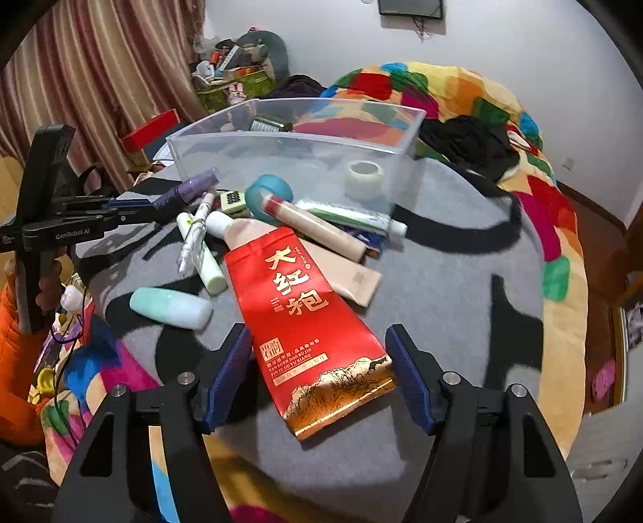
Prompt: Report the depth value at the surface at (x=373, y=153).
[1] 45.3 centimeters
[2] 80.9 centimeters
[3] 25.4 centimeters
[4] 14.2 centimeters
Response: [4] 14.2 centimeters

Prompt: Report the depth value at the surface at (x=151, y=228).
[1] 38.1 centimeters
[2] 22.8 centimeters
[3] 63.6 centimeters
Response: [2] 22.8 centimeters

Prompt: Report the depth value at the surface at (x=182, y=87).
[1] 63.1 centimeters
[2] 131.4 centimeters
Response: [2] 131.4 centimeters

Prompt: Report the depth value at the surface at (x=232, y=163).
[1] 20.7 centimeters
[2] 44.8 centimeters
Response: [1] 20.7 centimeters

Prompt: Report the depth value at the surface at (x=246, y=299).
[1] 48.1 centimeters
[2] 13.6 centimeters
[3] 25.6 centimeters
Response: [2] 13.6 centimeters

